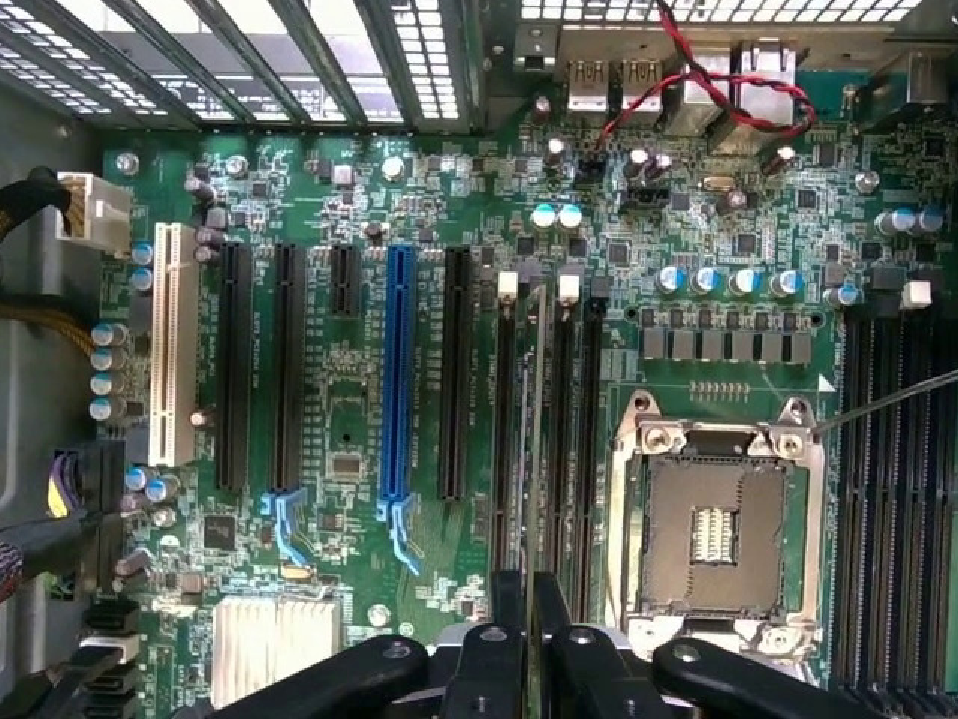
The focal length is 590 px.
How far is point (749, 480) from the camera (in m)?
0.21
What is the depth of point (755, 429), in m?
0.21
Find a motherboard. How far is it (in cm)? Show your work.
Pixel: (424, 366)
Edges: (95, 414), (927, 374)
Apparent size = √((927 − 95)² + (414 − 374)²) = 833 px
Actual size ≈ 30.0 cm
Depth = focal length × actual size ÷ apparent size = 590 × 30.0 ÷ 833 = 21.2 cm
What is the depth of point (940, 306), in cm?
19.6
